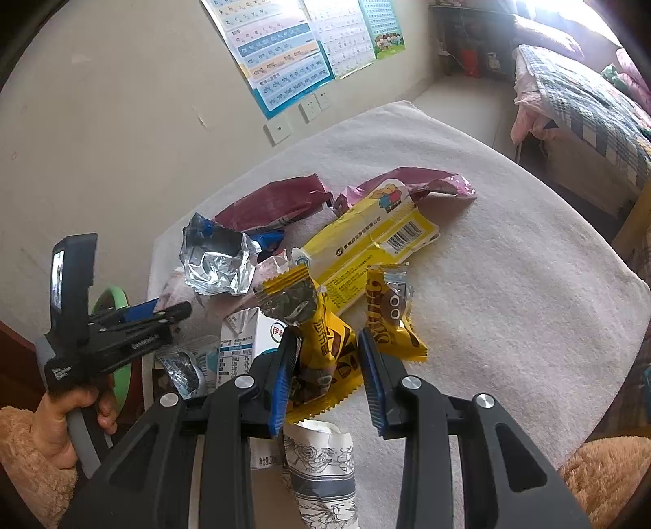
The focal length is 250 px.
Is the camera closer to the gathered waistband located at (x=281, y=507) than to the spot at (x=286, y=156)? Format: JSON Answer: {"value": null}
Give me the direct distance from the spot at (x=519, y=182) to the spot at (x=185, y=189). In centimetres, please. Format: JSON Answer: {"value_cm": 73.9}
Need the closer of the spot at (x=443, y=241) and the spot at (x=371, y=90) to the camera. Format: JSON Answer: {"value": "spot at (x=443, y=241)"}
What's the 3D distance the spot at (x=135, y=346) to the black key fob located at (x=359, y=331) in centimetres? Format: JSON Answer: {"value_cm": null}
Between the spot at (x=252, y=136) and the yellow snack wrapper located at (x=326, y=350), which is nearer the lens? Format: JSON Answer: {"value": "yellow snack wrapper located at (x=326, y=350)"}
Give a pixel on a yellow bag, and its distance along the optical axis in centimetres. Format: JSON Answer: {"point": [366, 236], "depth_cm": 19.3}
